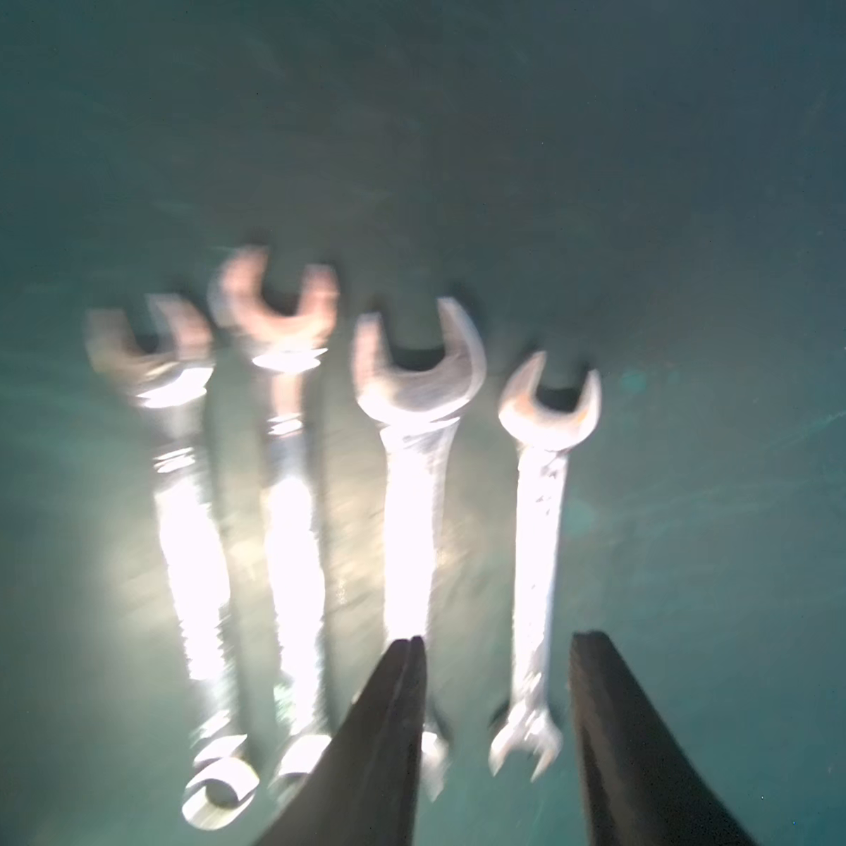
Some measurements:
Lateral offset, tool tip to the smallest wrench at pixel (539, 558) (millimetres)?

Right: 13mm.

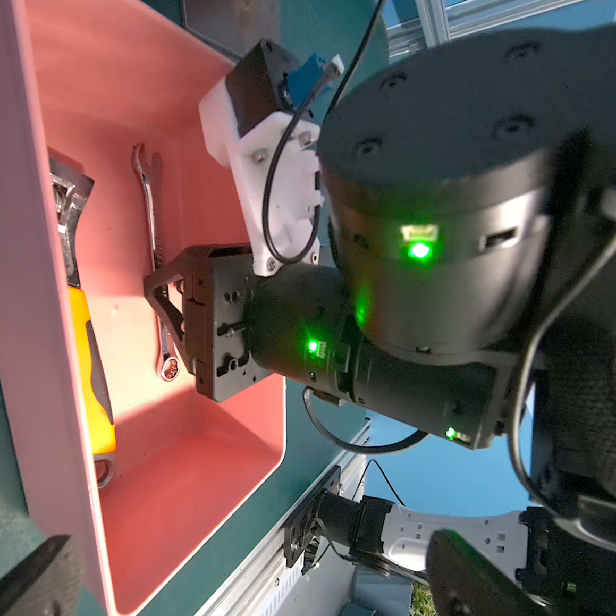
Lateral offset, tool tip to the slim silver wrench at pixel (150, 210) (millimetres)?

Left: 71mm.

